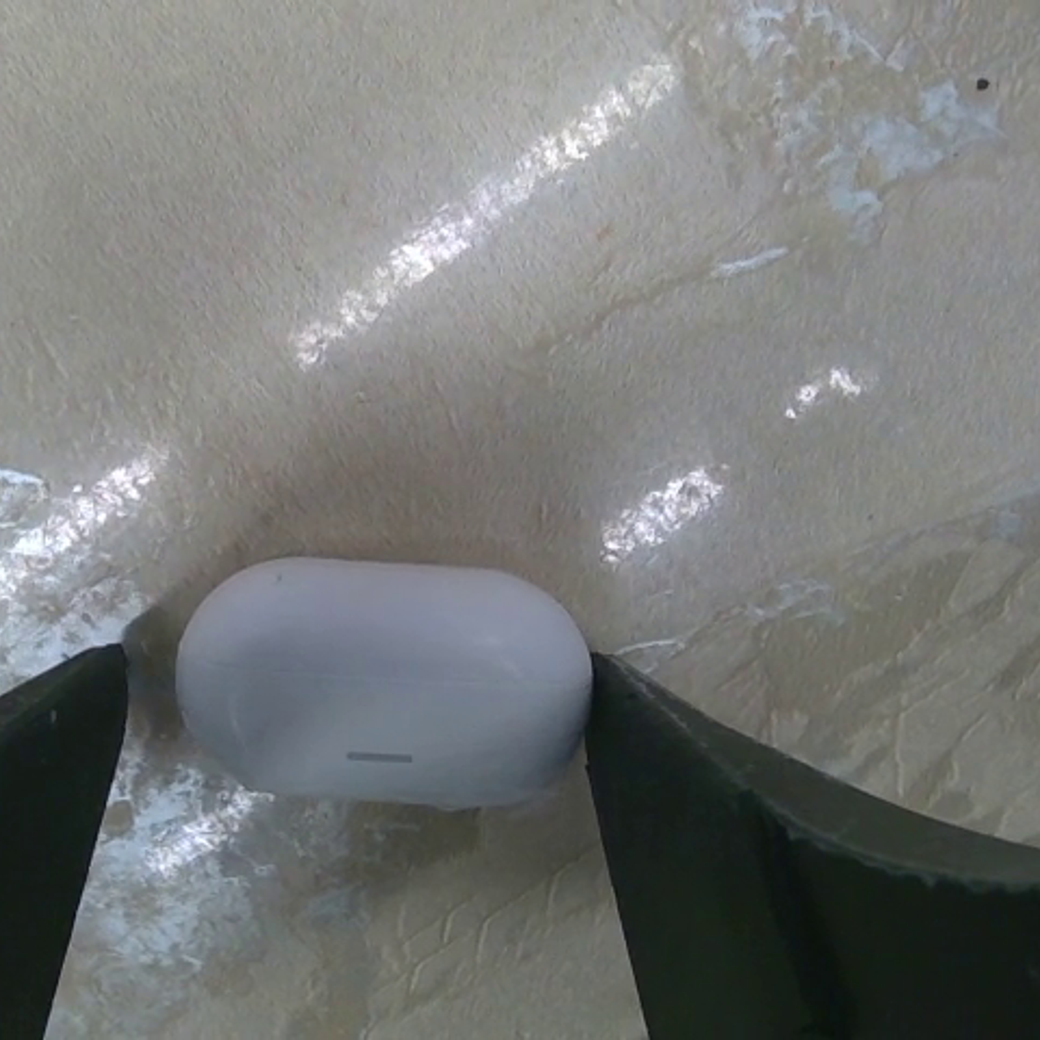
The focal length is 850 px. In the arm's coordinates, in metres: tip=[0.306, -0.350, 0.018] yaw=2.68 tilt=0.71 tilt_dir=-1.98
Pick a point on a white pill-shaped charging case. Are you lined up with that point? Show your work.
White pill-shaped charging case: at (414, 683)
Spot straight below the gripper: (350, 666)
Error right in the picture: about 0.012 m
Error up in the picture: about 0.004 m
Picture right, in the arm's axes = (cos(yaw), sin(yaw)) = (cos(2.68), sin(2.68)) = (-0.895, 0.445)
Picture up, in the arm's axes = (-sin(yaw), cos(yaw)) = (-0.445, -0.895)
Move = error right * picture right + error up * picture up = 0.012 * (-0.895, 0.445) + 0.004 * (-0.445, -0.895) = (-0.013, 0.002) m
Target = tip + move = (0.306, -0.350) + (-0.013, 0.002) = (0.293, -0.348) m
Distance to move = sqrt((-0.013)^2 + 0.002^2) = 0.013 m
Lined up (within 0.02 m)? 0.013 < 0.02, so yes
